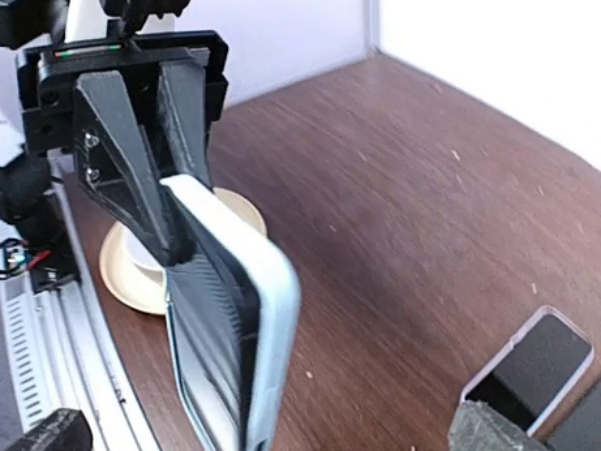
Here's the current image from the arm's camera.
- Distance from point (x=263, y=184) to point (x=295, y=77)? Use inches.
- Around 15.3 inches.
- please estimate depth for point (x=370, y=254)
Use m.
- 0.506 meters or so.
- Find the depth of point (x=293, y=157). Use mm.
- Its depth is about 651 millimeters.
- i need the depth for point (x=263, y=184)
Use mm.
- It's about 609 millimeters away.
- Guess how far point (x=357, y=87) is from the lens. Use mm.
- About 796 millimeters.
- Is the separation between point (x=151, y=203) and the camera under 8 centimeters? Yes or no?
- no
